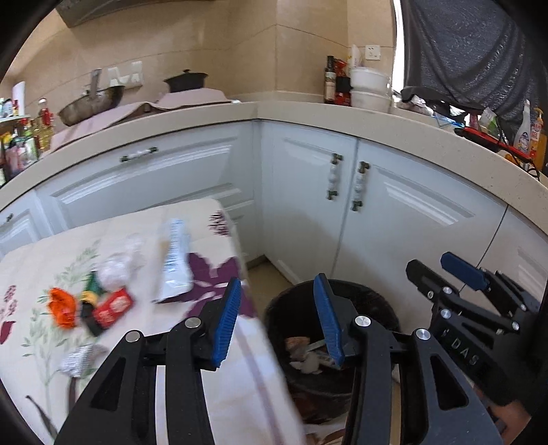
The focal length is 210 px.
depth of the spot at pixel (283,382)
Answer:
13.6 centimetres.
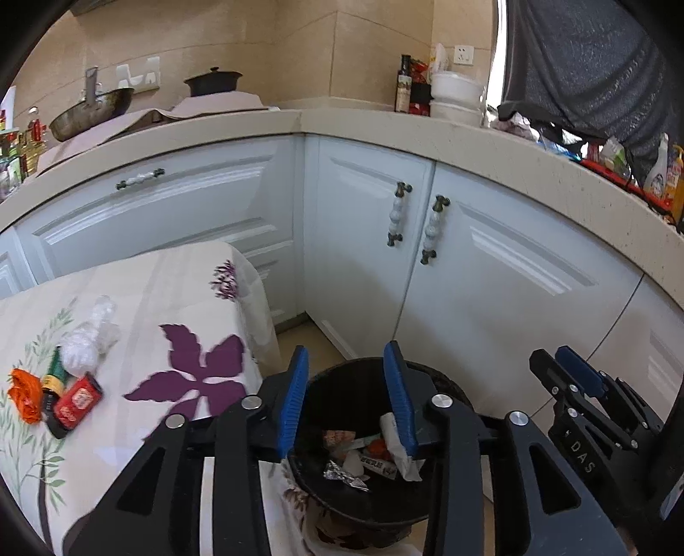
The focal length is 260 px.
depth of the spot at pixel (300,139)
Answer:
58.9 centimetres.
